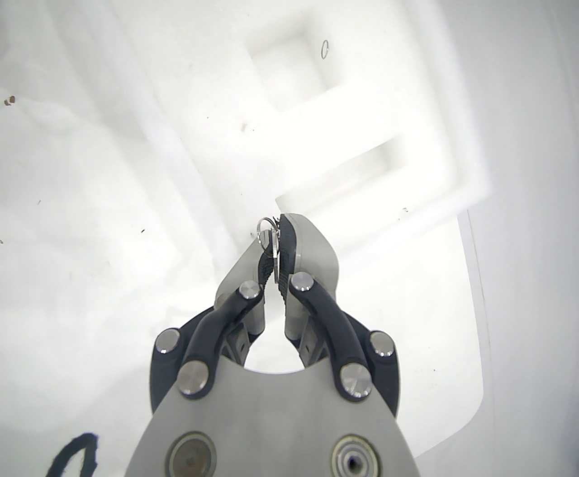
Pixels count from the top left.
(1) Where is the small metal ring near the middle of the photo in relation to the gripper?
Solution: It is at the tips of the gripper's fingers.
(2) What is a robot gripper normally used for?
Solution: It is used for grasping, holding and moving objects.
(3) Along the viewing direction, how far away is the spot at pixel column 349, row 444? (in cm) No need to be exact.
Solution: Estimated at 5 cm.
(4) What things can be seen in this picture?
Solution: A gripper, small metal rings, a white foam-like surface with recesses, a black marking
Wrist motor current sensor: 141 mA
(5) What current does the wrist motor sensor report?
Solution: 141 mA
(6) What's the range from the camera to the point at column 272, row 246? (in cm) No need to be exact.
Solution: Somewhere near 11 cm.
